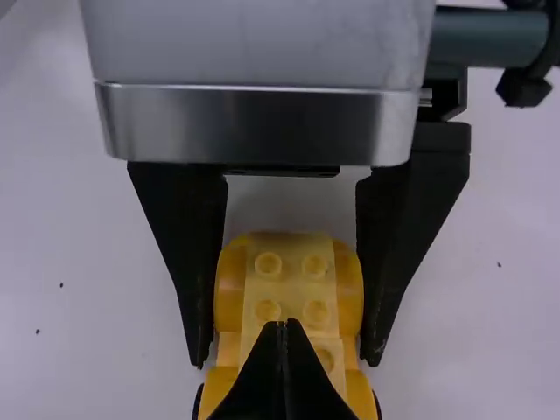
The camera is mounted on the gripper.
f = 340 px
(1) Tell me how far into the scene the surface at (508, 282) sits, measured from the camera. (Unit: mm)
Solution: 164
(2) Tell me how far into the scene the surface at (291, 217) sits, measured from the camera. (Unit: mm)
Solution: 180
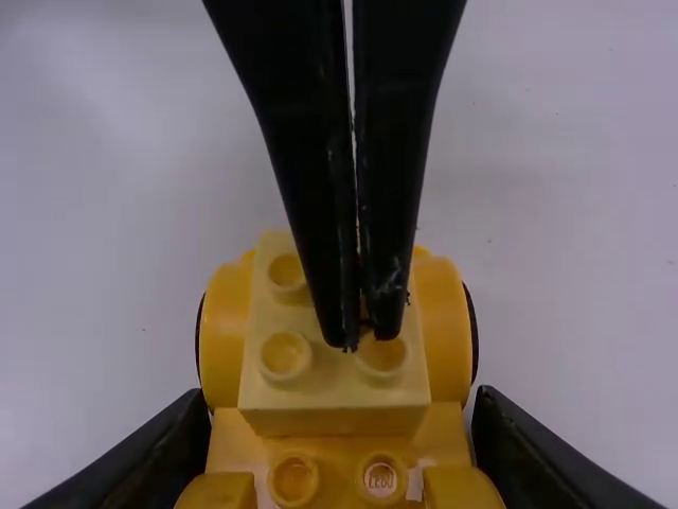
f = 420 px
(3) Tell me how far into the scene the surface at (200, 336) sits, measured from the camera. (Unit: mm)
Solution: 87
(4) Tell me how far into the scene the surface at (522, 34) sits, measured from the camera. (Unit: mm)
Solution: 210
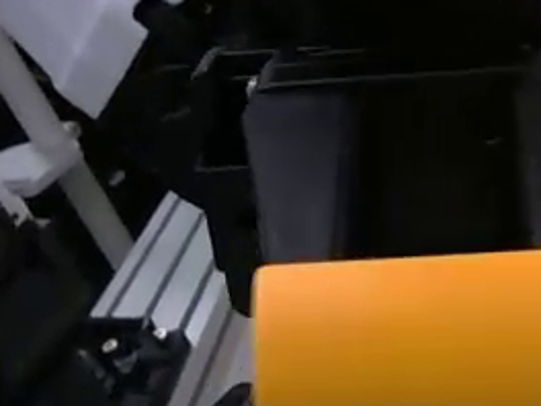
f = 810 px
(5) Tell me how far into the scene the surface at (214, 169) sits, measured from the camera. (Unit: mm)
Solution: 172
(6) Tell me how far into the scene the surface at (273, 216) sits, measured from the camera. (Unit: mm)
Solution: 129
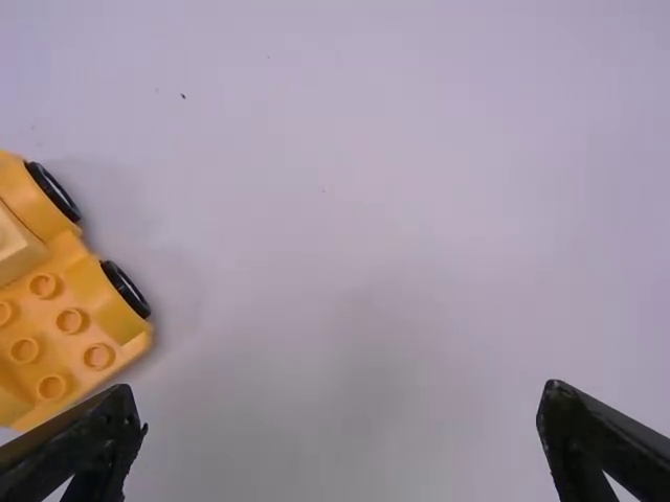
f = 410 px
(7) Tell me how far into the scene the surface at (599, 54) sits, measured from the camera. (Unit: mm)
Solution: 267
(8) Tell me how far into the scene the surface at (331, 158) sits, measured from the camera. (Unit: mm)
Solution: 206
